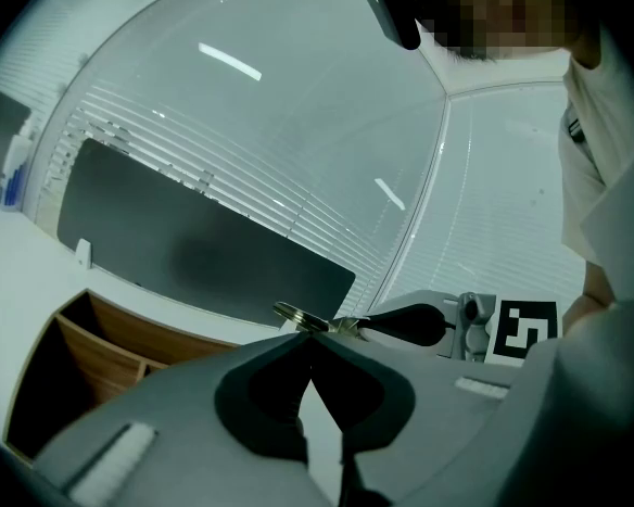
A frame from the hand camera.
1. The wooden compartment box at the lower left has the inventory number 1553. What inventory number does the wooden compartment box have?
1553
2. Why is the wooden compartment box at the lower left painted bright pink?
It isn't pink; it's brown.
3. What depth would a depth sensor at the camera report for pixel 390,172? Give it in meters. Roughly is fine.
~0.56 meters
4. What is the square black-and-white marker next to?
It is next to the arm of the person on the right.
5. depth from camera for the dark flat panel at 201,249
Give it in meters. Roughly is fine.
~0.29 meters
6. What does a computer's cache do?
Keeps frequently used data quickly accessible
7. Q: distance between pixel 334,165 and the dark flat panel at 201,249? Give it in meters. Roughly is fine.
~0.41 meters
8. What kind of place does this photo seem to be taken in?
It seems to be a bright indoor room with pale walls and white horizontal slats.
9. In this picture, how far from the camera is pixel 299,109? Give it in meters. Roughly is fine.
~0.35 meters
